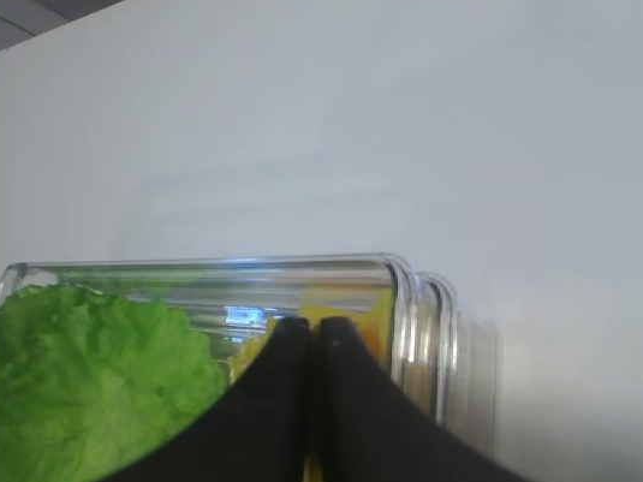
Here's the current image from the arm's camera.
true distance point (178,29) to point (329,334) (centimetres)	29.9
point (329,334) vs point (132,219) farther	point (132,219)
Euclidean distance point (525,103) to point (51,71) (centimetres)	36.9
